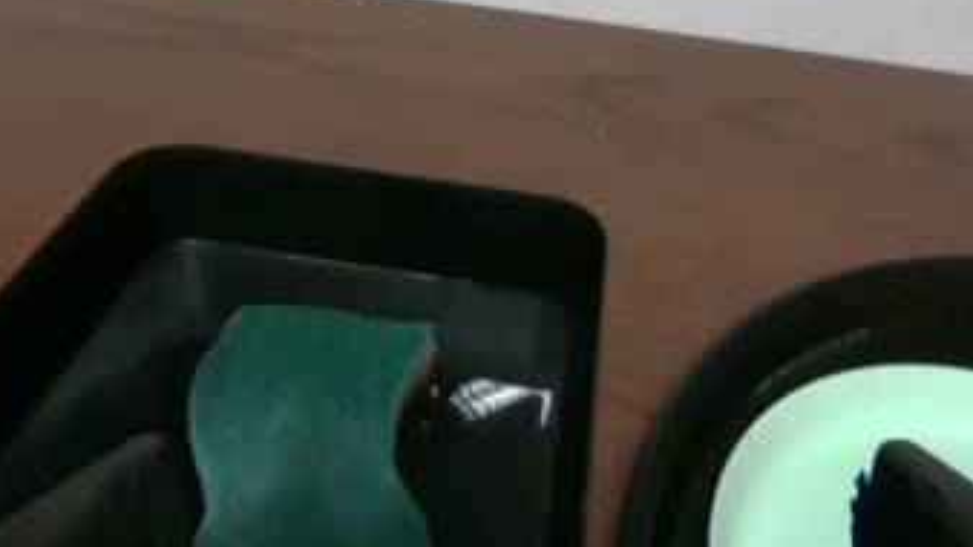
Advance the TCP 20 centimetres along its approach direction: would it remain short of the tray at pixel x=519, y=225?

yes

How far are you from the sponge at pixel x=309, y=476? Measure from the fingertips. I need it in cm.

approximately 17.8 centimetres

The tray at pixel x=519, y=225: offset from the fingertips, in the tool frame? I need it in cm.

left 0.2 centimetres; down 11.1 centimetres; forward 24.3 centimetres

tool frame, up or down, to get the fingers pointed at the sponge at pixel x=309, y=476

down

